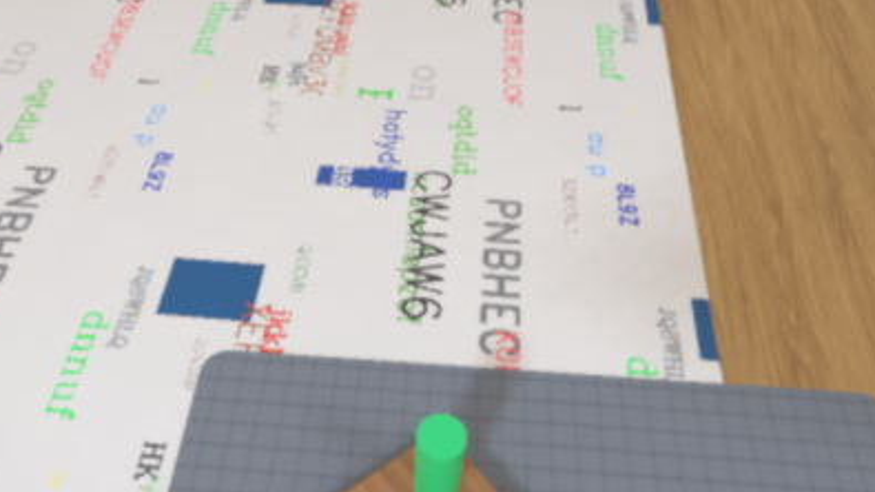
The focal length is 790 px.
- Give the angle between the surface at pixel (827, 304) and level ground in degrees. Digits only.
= 0
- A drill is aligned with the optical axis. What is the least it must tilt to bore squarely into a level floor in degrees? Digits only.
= 40
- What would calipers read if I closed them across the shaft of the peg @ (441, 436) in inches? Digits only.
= 0.9
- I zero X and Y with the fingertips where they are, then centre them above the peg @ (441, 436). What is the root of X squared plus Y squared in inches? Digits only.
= 4.8
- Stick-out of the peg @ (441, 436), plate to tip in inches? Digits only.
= 2.3
